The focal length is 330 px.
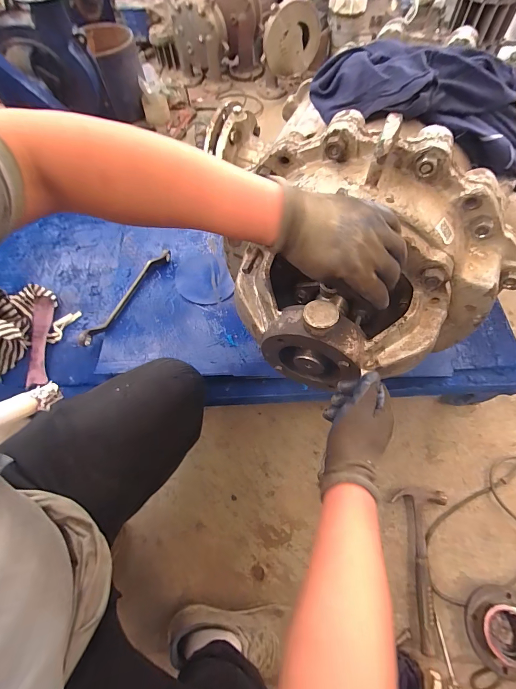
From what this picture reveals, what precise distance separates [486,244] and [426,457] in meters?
0.61

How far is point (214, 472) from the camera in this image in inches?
34.00

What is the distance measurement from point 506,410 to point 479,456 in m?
0.17

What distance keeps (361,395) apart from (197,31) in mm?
1890

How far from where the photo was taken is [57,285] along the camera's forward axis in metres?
0.87

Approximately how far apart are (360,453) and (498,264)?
0.33 meters

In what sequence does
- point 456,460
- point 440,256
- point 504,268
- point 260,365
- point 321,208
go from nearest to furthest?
1. point 321,208
2. point 440,256
3. point 504,268
4. point 260,365
5. point 456,460

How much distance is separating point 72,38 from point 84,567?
167.8 cm

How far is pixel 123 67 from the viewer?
1.38m

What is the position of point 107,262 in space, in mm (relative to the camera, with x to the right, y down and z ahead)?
(-414, -225, 903)

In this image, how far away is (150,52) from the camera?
5.776ft

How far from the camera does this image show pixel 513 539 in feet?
2.53

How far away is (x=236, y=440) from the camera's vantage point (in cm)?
90.4

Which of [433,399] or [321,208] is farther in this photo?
[433,399]

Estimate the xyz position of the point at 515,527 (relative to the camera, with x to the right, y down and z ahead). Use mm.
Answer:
(614, 437, 781)

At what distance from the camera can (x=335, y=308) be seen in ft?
1.32

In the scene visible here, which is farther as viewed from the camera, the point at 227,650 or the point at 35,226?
the point at 35,226

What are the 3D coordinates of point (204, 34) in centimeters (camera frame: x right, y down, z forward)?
(-24.2, -139.7, 147.7)

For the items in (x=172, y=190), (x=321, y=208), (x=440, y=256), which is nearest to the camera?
(x=172, y=190)

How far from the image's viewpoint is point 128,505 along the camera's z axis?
60.9cm

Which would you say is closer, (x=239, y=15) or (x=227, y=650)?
(x=227, y=650)

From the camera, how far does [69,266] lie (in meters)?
0.90

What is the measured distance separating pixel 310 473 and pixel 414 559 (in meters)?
0.29
